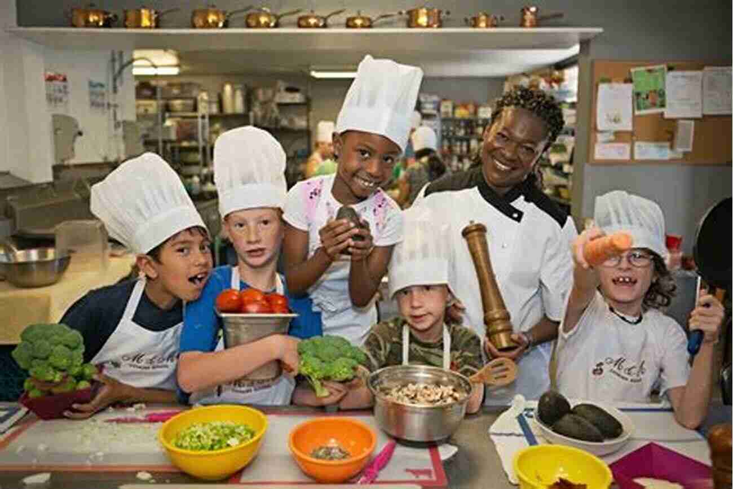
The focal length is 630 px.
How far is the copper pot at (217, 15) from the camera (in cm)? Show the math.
Opposite edges: (192, 10), (251, 9)
Real size: about 32.9 cm
Size in pixels = sqrt((251 - 192)^2 + (10 - 9)^2) = 59 px
Distance from the camera = focal length * real size / size in pixels = 630 * 32.9 / 59 = 351.3 cm
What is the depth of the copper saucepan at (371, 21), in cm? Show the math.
Opposite edges: (347, 16), (394, 16)
Real size: about 26.6 cm
Size in pixels = 394 - 347 = 47 px
Distance from the camera = focal length * real size / size in pixels = 630 * 26.6 / 47 = 356.6 cm
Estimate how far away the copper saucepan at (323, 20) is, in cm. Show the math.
Opposite edges: (297, 17), (343, 12)
Real size: about 25.6 cm
Size in pixels = sqrt((343 - 297)^2 + (17 - 12)^2) = 46 px
Distance from the camera = focal length * real size / size in pixels = 630 * 25.6 / 46 = 350.6 cm
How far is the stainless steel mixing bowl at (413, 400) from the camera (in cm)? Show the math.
Opposite edges: (368, 386), (470, 386)
Real size: about 20.1 cm
Size in pixels = 470 - 368 = 102 px
Distance from the camera = focal length * real size / size in pixels = 630 * 20.1 / 102 = 124.1 cm
